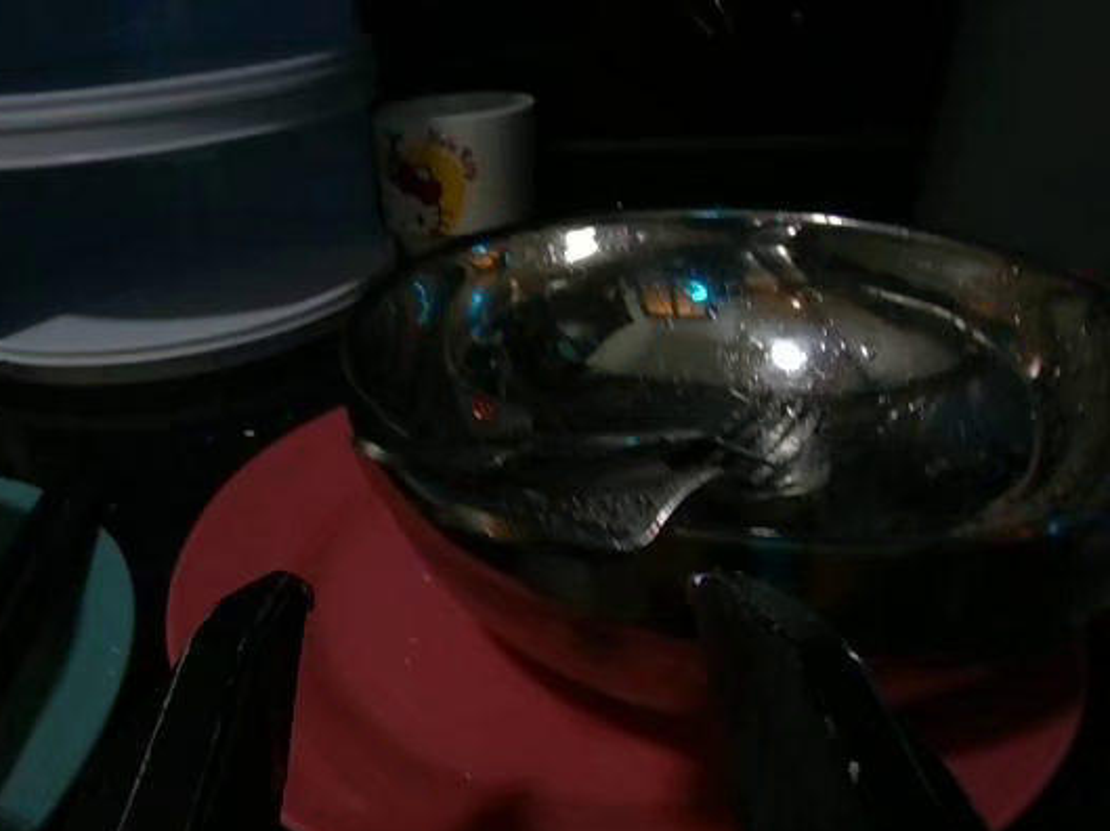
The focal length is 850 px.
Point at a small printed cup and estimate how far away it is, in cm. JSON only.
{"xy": [454, 152], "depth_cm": 42.3}
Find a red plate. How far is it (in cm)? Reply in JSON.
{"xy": [477, 785], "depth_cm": 17.0}
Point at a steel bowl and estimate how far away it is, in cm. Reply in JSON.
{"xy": [911, 382], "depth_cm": 19.9}
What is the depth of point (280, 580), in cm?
10.2
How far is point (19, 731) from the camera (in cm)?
18.9
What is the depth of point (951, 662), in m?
0.126
